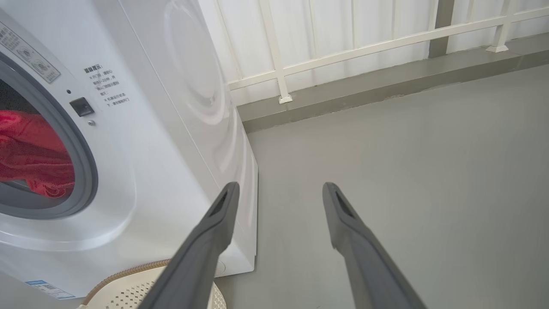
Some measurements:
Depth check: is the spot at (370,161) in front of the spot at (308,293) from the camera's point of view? no
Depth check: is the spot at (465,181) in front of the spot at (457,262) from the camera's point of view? no
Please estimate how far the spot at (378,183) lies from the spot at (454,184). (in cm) 19.4
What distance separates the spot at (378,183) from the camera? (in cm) 64.4
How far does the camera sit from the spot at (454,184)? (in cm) 56.6
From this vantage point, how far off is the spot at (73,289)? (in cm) 52.5
